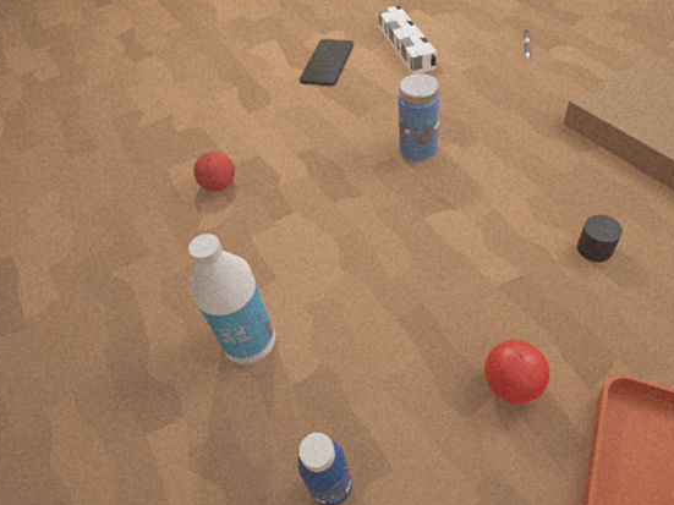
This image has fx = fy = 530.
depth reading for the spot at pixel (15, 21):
131.7 cm
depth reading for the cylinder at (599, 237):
65.9 cm
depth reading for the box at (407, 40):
100.3 cm
